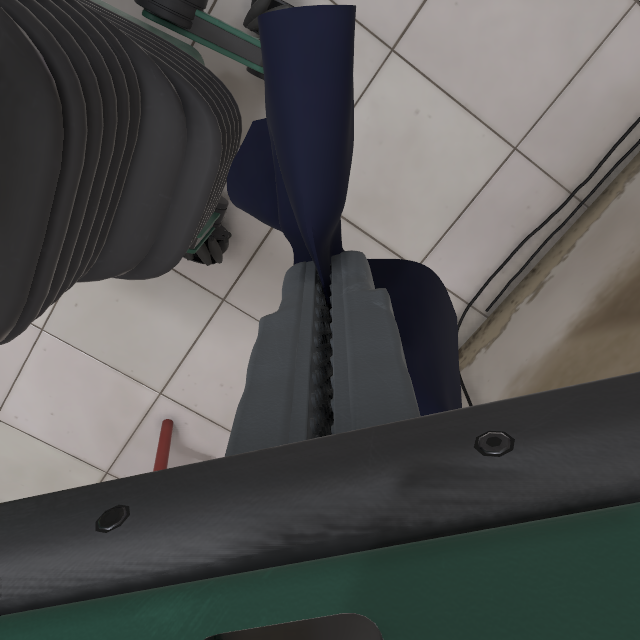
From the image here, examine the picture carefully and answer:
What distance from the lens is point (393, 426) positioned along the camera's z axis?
75mm

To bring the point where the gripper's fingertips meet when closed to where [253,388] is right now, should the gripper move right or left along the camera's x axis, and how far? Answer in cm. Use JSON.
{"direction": "left", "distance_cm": 1.8}

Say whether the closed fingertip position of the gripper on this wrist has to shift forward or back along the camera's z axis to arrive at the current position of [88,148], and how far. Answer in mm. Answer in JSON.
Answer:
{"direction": "forward", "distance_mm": 227}

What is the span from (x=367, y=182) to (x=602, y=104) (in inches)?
17.92

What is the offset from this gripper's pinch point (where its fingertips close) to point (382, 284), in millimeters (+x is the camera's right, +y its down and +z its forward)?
(24, -6, 64)

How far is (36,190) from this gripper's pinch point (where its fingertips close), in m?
0.286

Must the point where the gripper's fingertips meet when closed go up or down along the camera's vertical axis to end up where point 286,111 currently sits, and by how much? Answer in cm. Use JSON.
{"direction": "up", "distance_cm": 4.4}

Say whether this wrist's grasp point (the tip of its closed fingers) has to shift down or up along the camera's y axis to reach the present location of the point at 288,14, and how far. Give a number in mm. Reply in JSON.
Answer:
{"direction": "up", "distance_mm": 65}

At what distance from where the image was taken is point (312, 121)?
0.470 feet

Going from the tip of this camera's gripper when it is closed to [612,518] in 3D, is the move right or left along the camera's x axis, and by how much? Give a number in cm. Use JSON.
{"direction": "right", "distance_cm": 2.4}

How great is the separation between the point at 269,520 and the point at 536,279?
3.815 ft

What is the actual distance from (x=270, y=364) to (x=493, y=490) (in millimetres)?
69

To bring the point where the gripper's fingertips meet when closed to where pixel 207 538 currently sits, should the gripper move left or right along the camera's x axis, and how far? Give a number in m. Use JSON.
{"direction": "left", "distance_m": 0.018}

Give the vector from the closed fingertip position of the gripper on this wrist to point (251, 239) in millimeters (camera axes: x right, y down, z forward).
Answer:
(-147, -157, 959)

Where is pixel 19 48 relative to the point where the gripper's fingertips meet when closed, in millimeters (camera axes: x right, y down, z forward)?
(-188, -155, 150)

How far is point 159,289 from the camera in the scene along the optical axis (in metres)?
1.197

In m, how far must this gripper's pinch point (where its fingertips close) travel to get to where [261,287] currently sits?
1.017

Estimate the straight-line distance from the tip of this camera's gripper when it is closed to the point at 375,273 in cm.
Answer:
7.9

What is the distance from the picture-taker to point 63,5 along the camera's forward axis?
0.430 m

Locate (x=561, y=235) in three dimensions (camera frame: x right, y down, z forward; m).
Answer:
(0.498, -0.174, 1.134)
